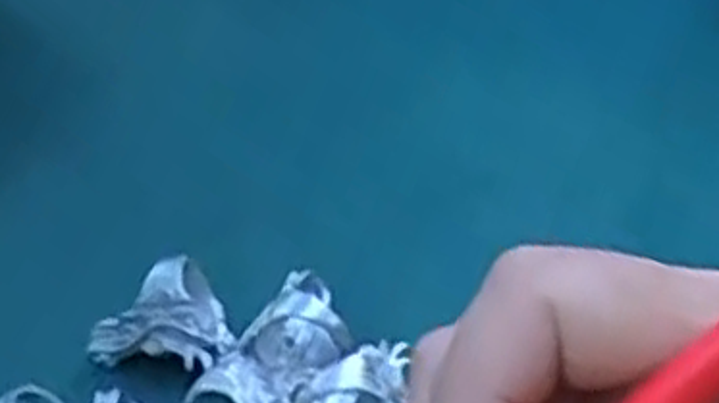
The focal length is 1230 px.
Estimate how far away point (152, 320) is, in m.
0.337
